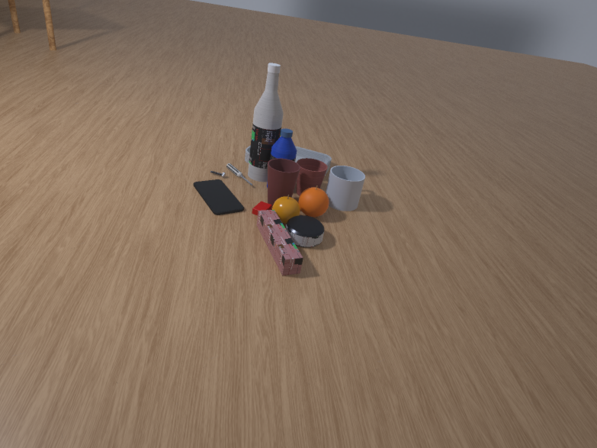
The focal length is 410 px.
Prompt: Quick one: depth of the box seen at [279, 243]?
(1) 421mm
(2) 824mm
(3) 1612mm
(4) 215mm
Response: 2

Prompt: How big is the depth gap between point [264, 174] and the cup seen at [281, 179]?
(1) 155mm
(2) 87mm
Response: 1

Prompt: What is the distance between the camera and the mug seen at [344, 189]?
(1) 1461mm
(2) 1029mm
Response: 2

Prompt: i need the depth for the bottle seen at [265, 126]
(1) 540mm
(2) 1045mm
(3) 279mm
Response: 2

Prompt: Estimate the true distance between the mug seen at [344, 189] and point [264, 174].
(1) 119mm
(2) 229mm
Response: 2

